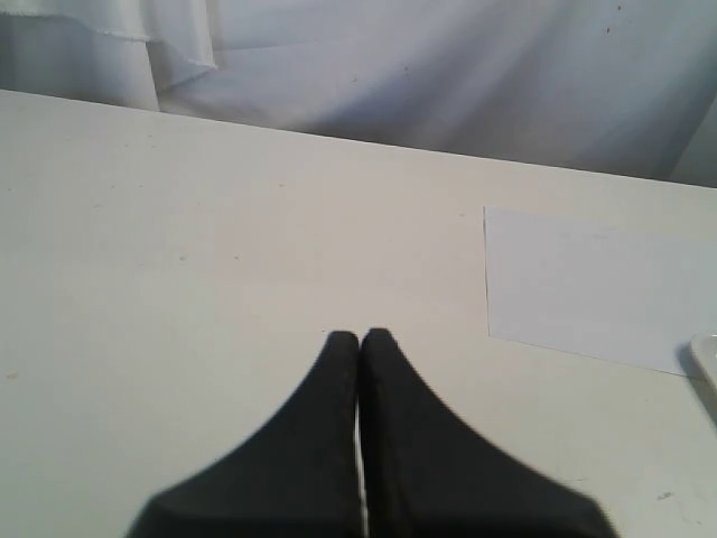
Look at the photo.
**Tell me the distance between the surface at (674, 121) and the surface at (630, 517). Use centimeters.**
About 69.7 centimeters.

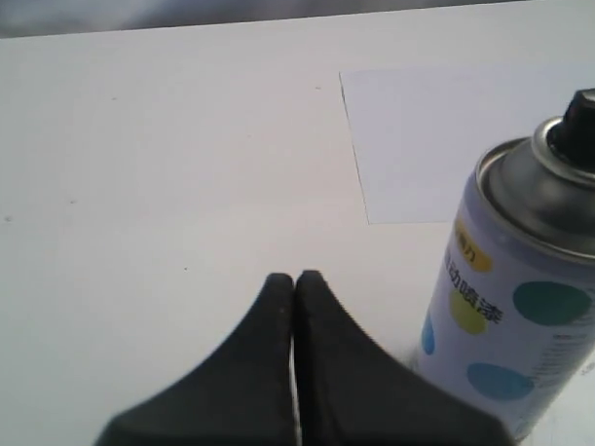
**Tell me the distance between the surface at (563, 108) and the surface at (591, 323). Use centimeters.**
About 32.3 centimeters.

